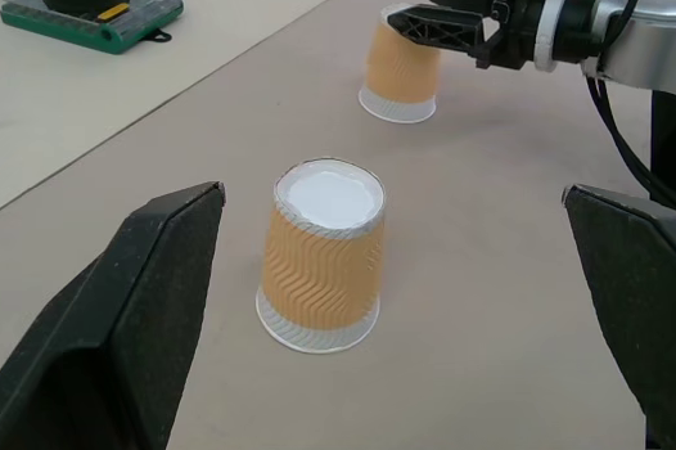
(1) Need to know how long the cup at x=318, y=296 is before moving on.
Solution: 10.1 centimeters
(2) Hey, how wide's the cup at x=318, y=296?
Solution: 5.5 centimeters
